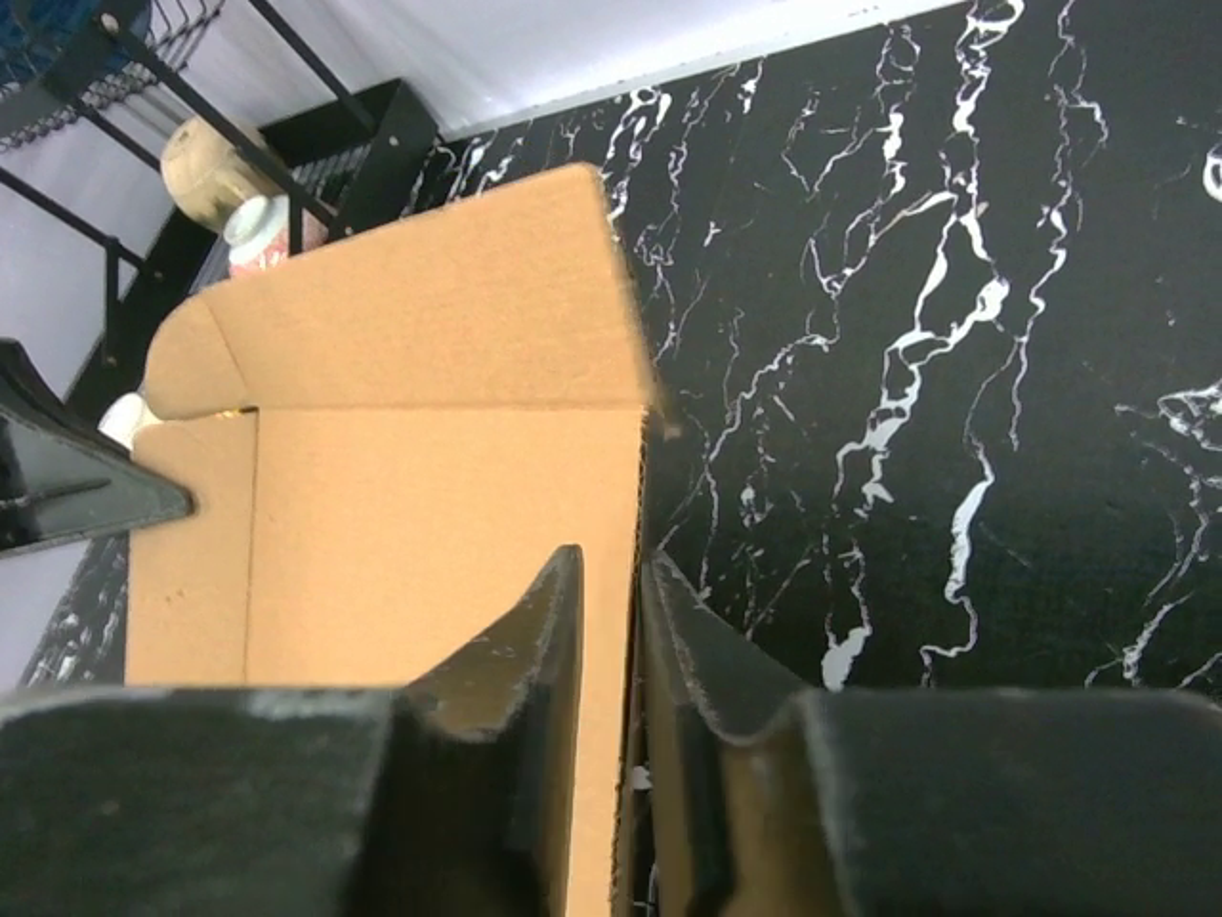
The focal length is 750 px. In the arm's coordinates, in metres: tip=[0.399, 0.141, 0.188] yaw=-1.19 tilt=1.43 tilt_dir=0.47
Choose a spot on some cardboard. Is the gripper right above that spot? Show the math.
Cardboard: pixel (405, 411)
Going straight down, the gripper lands at: (865, 720)
Offset right in the image ≈ -0.094 m
Offset up in the image ≈ 0.084 m
Image right, in the arm's axes = (cos(yaw), sin(yaw)) = (cos(-1.19), sin(-1.19)) = (0.372, -0.928)
Image up, in the arm's axes = (-sin(yaw), cos(yaw)) = (0.928, 0.372)
Move = offset right · image right + offset up · image up = -0.094 · (0.372, -0.928) + 0.084 · (0.928, 0.372) = (0.043, 0.118) m
Goal = tip + move = (0.399, 0.141) + (0.043, 0.118) = (0.442, 0.259) m
Length of the move = √(0.043² + 0.118²) = 0.126 m
Lined up (within 0.02 m)? 0.126 ≥ 0.02, so no
